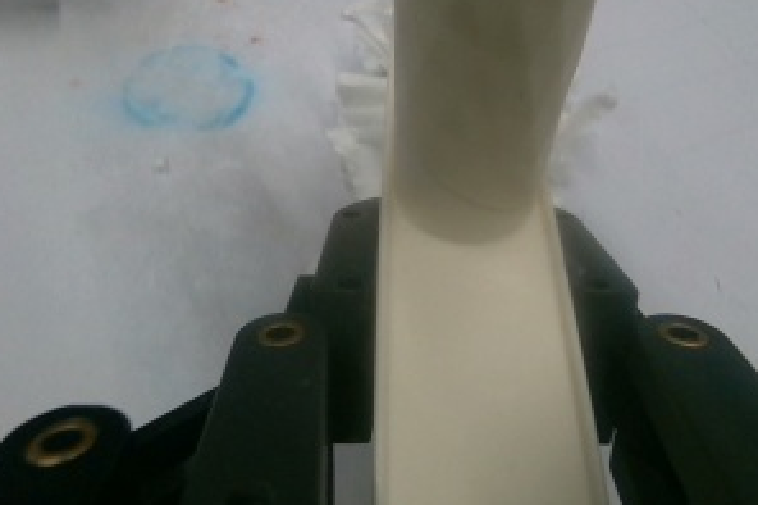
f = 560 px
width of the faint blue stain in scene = 1.9 inches
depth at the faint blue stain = 8.5 inches
